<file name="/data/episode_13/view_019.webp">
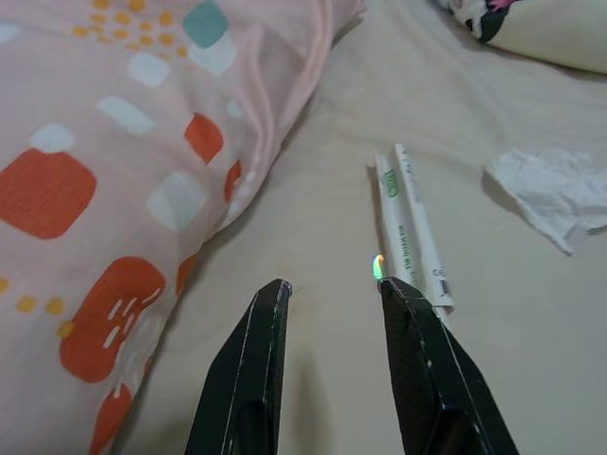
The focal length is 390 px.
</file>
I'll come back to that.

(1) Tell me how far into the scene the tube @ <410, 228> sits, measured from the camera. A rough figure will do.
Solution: 10 inches
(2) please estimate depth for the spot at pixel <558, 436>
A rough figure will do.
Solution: 8 inches
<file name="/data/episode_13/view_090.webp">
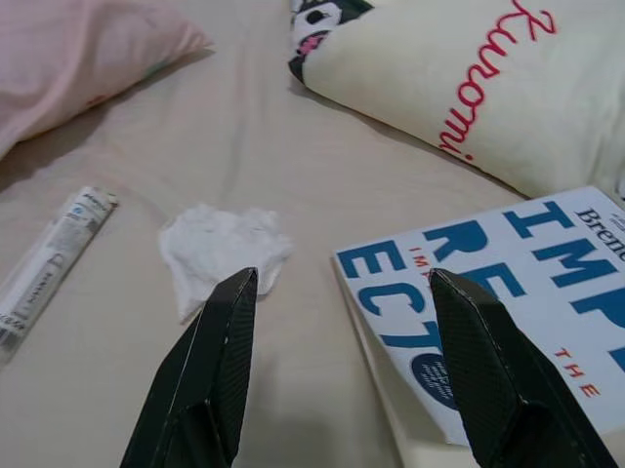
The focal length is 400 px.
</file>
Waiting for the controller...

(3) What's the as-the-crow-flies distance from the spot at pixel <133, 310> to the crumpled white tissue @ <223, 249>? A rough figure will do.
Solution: 3 inches
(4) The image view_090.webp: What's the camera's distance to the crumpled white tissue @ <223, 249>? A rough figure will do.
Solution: 11 inches
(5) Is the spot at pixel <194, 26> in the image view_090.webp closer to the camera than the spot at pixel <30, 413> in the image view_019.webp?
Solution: no
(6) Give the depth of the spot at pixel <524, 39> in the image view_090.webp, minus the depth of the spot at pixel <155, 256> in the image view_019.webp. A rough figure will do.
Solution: 6 inches
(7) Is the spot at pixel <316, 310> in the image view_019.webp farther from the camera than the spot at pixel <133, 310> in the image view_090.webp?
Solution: no
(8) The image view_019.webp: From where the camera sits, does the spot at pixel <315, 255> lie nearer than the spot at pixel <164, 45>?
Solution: no
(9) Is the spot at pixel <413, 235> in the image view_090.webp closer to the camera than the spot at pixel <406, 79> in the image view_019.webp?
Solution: yes
